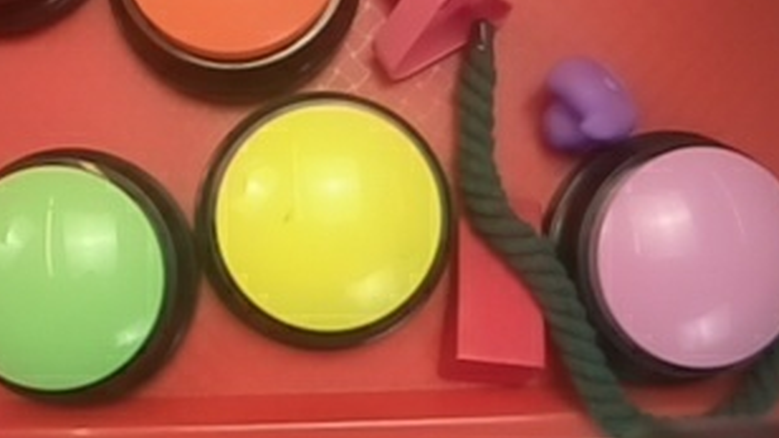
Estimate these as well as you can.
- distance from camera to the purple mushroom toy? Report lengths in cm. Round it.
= 27
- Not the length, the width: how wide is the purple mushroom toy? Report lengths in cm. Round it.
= 3
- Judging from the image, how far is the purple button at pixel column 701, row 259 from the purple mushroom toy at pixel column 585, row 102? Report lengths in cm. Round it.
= 6
